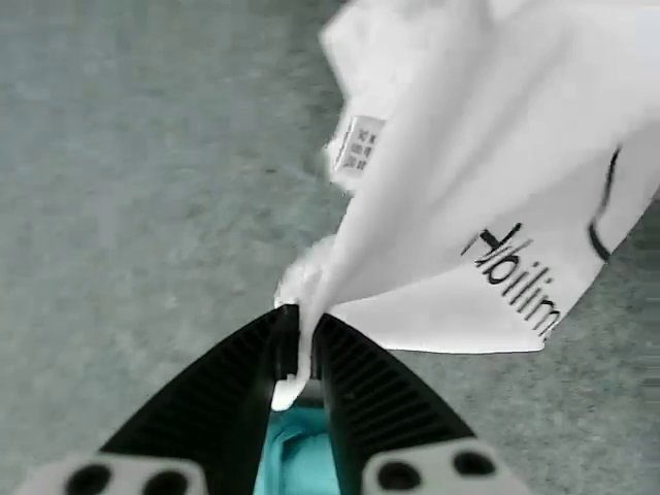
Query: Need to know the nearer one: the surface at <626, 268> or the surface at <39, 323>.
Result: the surface at <626, 268>
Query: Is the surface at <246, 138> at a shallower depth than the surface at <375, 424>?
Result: no
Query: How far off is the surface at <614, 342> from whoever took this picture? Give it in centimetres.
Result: approximately 21.5 centimetres
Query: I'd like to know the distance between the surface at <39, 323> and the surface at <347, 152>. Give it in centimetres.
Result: approximately 22.9 centimetres
